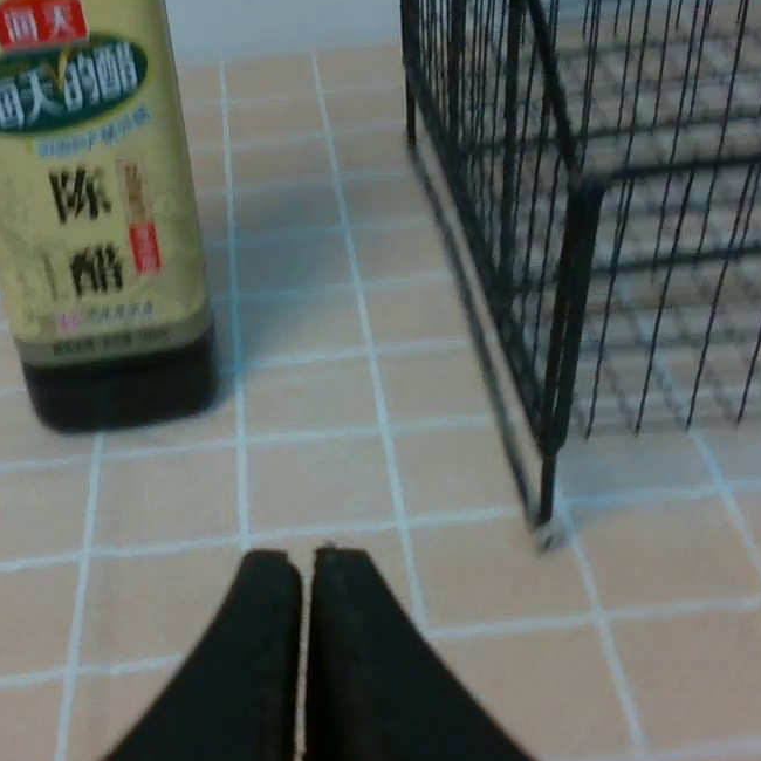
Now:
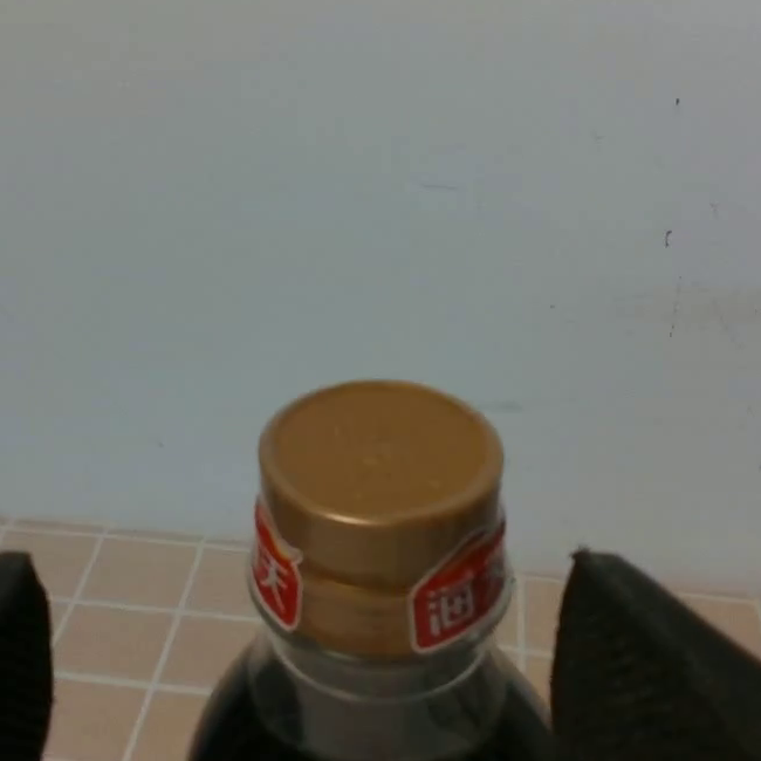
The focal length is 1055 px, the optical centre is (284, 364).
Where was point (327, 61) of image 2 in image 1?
out of view
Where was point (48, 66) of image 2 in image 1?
out of view
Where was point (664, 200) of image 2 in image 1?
out of view
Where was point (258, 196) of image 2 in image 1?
out of view
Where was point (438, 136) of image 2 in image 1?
out of view
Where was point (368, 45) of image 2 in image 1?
out of view
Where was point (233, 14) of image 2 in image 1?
out of view
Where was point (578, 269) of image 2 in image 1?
out of view
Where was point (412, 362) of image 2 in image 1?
out of view
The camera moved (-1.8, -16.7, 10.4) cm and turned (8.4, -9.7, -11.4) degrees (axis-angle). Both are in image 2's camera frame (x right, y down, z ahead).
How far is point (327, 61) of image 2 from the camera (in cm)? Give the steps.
Match in image 1: out of view, so can't triangulate
Depth by eye ≈ 36.9 cm
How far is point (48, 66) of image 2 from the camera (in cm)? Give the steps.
Match in image 1: out of view, so can't triangulate
Depth by eye ≈ 38.7 cm
